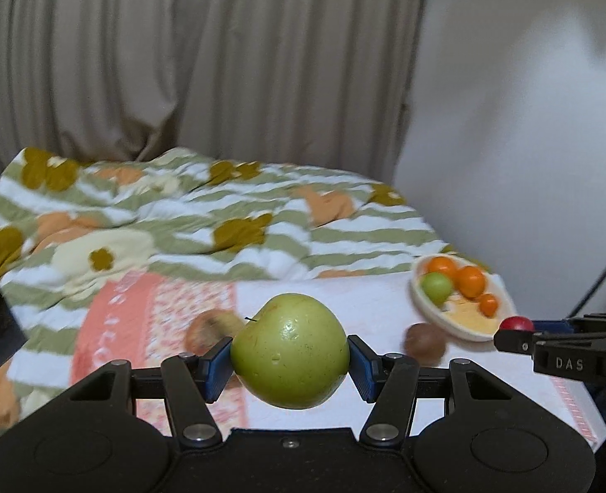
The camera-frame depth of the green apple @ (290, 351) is 11 cm.
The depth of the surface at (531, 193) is 79 cm.
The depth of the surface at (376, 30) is 119 cm.
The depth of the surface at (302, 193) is 104 cm.
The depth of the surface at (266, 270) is 69 cm.
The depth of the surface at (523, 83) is 73 cm.
